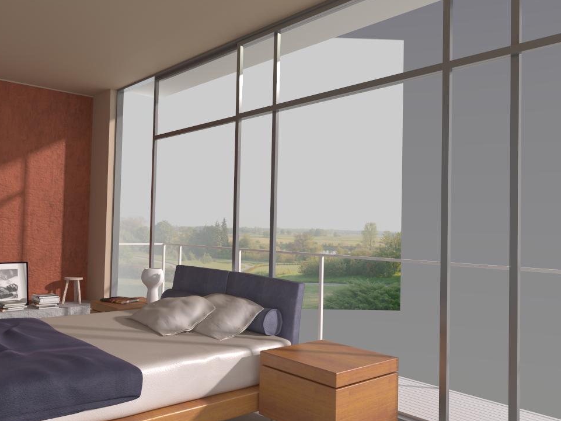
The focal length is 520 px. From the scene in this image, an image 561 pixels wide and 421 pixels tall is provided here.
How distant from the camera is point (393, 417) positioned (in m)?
3.08

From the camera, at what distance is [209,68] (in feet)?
19.7

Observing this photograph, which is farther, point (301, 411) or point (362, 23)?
point (362, 23)

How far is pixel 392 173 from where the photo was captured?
956 inches

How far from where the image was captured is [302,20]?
4.38m

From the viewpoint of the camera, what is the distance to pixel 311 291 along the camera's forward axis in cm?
2390

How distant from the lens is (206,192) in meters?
23.8

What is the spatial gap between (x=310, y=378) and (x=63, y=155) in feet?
18.1

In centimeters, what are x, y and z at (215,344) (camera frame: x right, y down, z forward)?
(-42, 86, 332)

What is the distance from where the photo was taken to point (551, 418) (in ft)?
11.6

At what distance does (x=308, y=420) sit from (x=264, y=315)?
36.4 inches

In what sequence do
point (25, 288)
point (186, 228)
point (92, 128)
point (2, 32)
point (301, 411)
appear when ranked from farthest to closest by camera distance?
1. point (186, 228)
2. point (92, 128)
3. point (25, 288)
4. point (2, 32)
5. point (301, 411)

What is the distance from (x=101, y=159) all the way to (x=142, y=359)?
15.6 ft

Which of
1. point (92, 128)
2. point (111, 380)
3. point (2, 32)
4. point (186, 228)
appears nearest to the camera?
point (111, 380)

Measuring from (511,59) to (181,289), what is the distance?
3.27 metres

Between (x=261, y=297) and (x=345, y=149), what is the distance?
20815 millimetres

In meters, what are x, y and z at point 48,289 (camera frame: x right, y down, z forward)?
(-3.12, 1.06, 6.91)

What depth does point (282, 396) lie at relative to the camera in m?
3.04

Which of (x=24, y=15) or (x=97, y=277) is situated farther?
(x=97, y=277)

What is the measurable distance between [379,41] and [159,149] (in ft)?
37.6

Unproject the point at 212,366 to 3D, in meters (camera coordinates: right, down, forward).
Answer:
(-0.41, 0.93, 3.07)

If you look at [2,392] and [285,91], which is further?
[285,91]

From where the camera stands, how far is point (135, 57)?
5633mm
